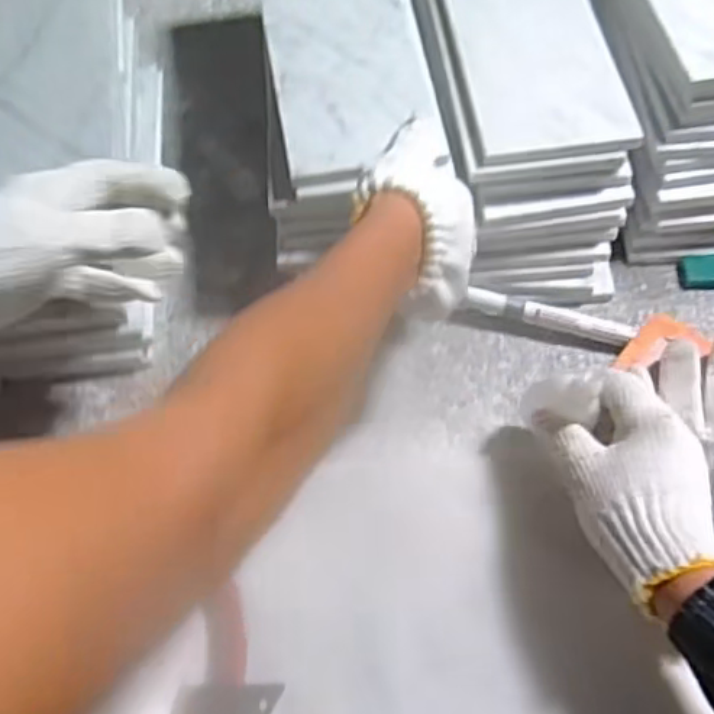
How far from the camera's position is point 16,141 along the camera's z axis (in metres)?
0.585

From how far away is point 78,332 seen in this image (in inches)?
22.92

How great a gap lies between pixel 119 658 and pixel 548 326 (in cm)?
42.6

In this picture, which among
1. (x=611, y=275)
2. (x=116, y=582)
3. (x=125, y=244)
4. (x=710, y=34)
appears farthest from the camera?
(x=611, y=275)

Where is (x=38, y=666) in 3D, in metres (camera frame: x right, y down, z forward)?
(-0.072, 0.070, 0.195)

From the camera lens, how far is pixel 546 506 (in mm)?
511

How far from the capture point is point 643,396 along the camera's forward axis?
0.458 metres

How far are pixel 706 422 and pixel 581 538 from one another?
10.3cm

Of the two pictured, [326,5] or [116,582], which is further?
[326,5]

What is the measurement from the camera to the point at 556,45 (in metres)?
0.580

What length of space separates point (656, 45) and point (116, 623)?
20.45 inches

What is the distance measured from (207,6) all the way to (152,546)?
69.8cm

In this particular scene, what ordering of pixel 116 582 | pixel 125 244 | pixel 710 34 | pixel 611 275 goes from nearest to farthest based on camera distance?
1. pixel 116 582
2. pixel 125 244
3. pixel 710 34
4. pixel 611 275

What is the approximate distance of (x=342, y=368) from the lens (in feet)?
1.048

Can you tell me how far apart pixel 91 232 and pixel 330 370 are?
18.8cm

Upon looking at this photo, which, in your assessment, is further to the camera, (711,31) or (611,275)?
(611,275)

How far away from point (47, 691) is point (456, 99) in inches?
18.73

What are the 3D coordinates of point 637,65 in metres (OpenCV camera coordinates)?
(0.205, -0.212, 0.605)

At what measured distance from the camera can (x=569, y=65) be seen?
1.864ft

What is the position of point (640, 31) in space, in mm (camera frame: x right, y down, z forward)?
(202, -231, 590)

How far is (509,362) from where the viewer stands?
0.588 m

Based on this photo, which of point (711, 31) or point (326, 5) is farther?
point (326, 5)

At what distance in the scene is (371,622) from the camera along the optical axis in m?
0.490
